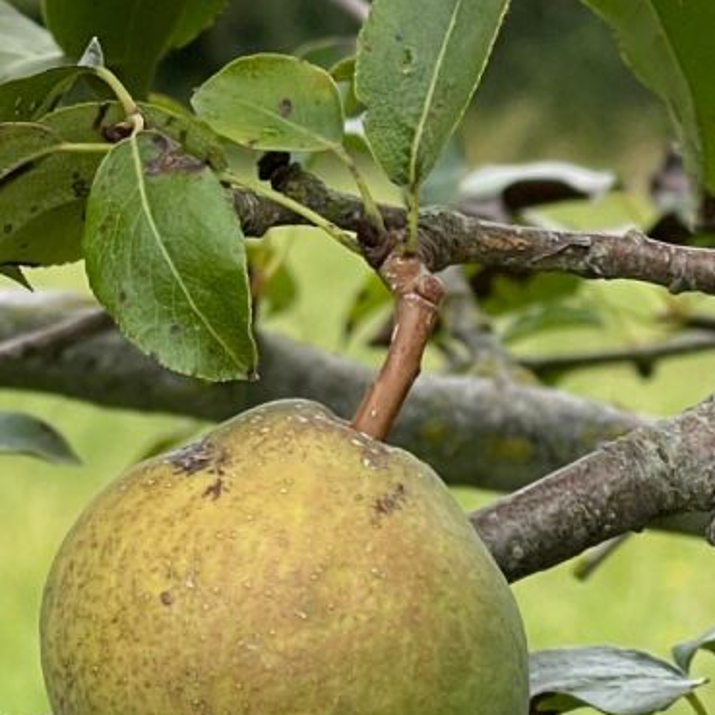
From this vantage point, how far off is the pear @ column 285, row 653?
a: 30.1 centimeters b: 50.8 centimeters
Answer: b
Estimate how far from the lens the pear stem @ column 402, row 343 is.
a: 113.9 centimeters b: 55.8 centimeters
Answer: b
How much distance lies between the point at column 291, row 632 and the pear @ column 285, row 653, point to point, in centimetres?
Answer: 0.3 centimeters
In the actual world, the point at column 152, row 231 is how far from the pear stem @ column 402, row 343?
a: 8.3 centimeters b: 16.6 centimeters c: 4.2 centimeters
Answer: c
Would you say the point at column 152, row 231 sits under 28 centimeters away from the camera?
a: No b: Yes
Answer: a
